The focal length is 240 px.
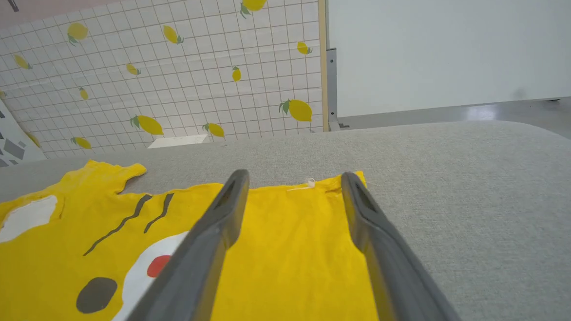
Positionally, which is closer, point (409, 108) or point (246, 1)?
point (246, 1)

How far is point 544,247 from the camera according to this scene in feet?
0.597

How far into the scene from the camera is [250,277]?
187 millimetres

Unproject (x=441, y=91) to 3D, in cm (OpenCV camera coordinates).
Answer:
(65.9, -29.0, 99.9)

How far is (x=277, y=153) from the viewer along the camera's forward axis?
35.0 centimetres

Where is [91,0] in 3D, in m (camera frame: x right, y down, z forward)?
(-0.599, -0.494, 0.705)

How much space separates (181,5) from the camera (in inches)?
28.05

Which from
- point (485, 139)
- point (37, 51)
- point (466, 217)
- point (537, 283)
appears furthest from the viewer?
point (37, 51)

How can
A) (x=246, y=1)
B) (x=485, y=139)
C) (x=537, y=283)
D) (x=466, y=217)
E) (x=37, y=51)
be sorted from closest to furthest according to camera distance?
(x=537, y=283) → (x=466, y=217) → (x=485, y=139) → (x=246, y=1) → (x=37, y=51)

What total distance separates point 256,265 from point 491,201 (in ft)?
0.747

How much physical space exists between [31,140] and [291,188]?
136.3cm

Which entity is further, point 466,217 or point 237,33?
point 237,33

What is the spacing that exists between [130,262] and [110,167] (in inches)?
7.72

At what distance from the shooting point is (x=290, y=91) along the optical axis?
84.6 centimetres

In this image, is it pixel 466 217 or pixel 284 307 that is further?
pixel 466 217

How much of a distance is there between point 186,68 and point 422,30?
2.844 ft

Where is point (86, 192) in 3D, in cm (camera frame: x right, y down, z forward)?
(-24.8, 4.0, 29.5)

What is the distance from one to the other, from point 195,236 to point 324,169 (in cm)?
23.7

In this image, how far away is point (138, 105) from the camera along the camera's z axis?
2.963ft

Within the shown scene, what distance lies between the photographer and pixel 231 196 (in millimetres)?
93

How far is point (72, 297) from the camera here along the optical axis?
0.618 feet

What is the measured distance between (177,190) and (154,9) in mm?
724

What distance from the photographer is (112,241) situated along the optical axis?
233 mm
